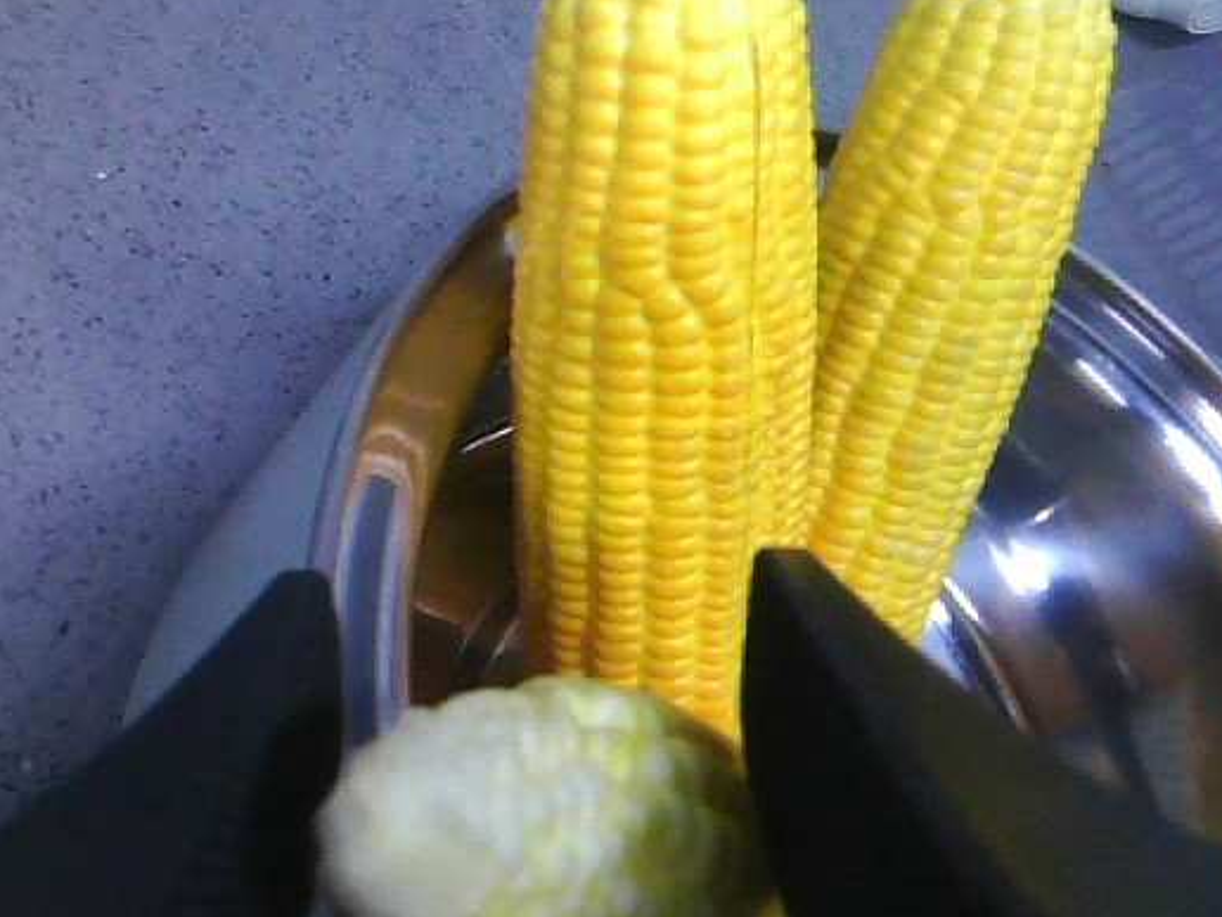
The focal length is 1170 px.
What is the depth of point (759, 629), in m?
0.112
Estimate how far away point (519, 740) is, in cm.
9.8
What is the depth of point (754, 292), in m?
0.163
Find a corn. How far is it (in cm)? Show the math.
Position in the image: (965, 157)
Opposite edges: (831, 176), (1065, 246)
Size in pixels = sqrt((1065 - 831)^2 + (246 - 176)^2) = 244 px
Real size ≈ 4.3 cm
Distance from the camera = focal length * real size / size in pixels = 1170 * 4.3 / 244 = 20.6 cm
